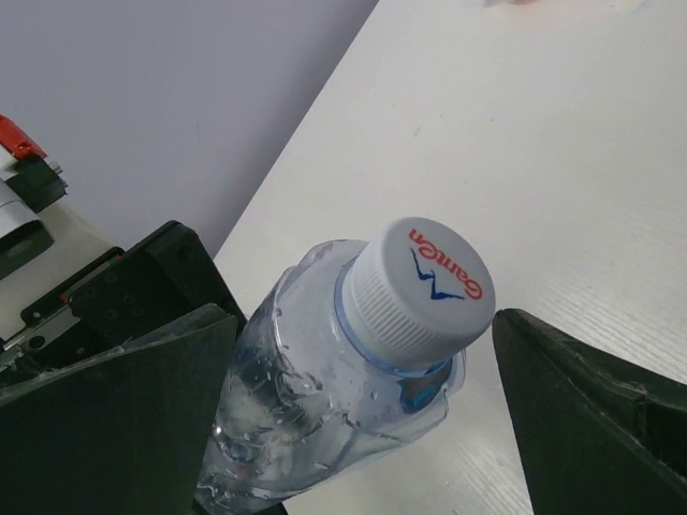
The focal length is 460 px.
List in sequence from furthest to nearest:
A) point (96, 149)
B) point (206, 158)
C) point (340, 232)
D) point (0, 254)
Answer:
point (206, 158)
point (96, 149)
point (340, 232)
point (0, 254)

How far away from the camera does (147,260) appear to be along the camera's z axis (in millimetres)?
219

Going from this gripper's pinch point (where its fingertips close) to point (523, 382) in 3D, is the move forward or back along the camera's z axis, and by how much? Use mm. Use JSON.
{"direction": "back", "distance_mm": 33}

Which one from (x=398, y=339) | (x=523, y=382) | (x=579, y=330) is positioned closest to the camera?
(x=398, y=339)

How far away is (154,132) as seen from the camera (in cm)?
71.3

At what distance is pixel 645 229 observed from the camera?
350 mm

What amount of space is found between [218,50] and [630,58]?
0.554m

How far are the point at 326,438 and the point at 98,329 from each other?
0.465ft

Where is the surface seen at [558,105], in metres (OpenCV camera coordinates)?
(0.214, -0.151, 0.446)

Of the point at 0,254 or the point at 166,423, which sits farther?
the point at 0,254

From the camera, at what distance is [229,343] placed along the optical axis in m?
0.144

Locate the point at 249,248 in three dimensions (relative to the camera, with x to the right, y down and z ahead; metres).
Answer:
(-0.147, -0.014, 0.738)

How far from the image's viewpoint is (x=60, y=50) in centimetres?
61.7

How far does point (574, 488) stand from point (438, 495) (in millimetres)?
340

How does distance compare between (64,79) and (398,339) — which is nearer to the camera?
(398,339)

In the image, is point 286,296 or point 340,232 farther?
point 340,232

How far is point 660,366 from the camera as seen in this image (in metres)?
0.311

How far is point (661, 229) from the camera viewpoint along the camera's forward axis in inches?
13.46

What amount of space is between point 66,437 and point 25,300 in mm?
165

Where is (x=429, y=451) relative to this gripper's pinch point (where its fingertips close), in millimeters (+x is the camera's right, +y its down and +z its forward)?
(71, 154, 257)

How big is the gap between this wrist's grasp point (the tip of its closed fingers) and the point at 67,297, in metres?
0.139

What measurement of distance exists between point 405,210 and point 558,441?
1.476 ft

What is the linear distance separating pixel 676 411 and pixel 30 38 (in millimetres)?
755

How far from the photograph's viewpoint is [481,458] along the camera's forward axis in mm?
373

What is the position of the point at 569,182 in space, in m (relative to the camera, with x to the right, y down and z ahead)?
(0.205, -0.068, 0.408)

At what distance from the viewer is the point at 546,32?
490 mm

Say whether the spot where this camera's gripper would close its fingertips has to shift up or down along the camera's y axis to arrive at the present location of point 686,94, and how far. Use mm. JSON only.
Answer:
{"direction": "up", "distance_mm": 153}
